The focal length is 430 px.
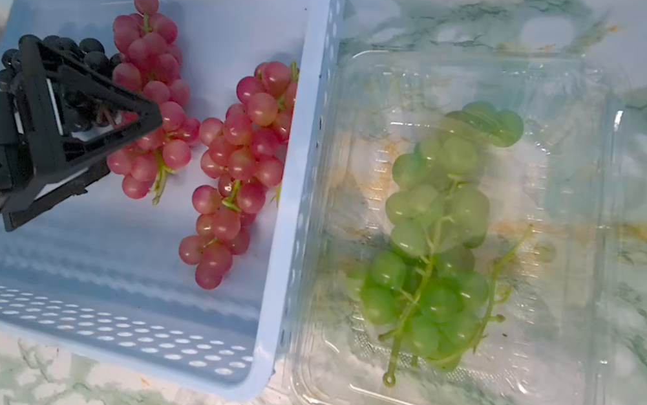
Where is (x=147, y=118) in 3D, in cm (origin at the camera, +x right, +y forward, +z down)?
(-10.8, 25.3, -4.8)

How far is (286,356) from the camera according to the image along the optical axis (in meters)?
0.270

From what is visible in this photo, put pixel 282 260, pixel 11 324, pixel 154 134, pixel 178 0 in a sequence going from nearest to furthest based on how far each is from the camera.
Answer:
pixel 282 260
pixel 11 324
pixel 154 134
pixel 178 0

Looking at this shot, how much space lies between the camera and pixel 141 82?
0.970ft

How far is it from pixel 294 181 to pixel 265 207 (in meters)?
0.089

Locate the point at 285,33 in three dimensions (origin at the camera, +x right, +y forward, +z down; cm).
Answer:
(-2.8, 30.9, -11.4)

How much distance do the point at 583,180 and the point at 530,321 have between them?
78mm

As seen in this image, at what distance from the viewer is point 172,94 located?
0.299 meters

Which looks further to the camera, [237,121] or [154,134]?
[154,134]

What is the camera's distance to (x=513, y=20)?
279mm

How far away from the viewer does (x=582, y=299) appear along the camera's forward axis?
244 mm

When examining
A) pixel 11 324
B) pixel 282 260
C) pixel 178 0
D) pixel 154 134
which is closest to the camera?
pixel 282 260

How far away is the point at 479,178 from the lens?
267 mm

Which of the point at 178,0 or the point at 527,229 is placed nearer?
the point at 527,229

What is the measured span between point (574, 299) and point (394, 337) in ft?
0.312

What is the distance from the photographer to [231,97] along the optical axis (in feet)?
1.012

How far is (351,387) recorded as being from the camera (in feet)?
0.850

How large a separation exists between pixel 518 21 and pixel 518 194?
0.333ft

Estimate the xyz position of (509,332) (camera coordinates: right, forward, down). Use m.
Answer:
(0.099, 0.248, 0.066)

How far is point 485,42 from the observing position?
0.920 ft

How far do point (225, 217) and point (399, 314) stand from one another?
0.372 feet

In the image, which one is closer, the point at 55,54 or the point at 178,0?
the point at 55,54

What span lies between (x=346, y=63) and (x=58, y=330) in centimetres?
23.4
